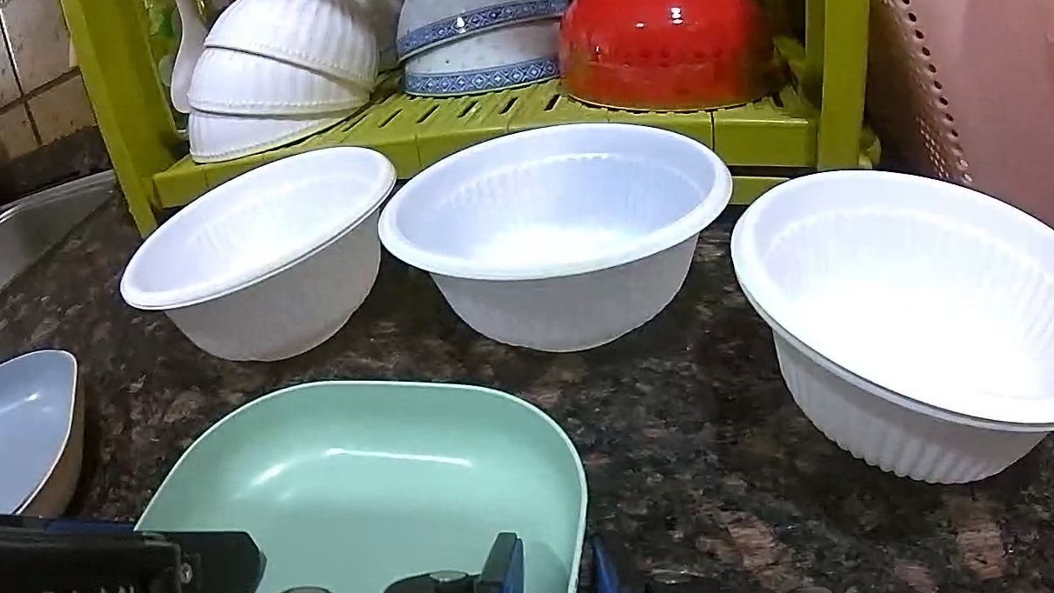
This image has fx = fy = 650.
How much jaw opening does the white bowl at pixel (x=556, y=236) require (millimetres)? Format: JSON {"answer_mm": 101}
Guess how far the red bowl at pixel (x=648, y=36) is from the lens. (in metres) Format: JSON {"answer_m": 0.281}
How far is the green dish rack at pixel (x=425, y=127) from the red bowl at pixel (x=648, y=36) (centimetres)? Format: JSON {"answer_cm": 12.7}
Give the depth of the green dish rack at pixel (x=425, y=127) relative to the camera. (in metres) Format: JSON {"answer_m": 0.326}
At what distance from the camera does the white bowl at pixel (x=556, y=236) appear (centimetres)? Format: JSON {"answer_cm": 28.8}
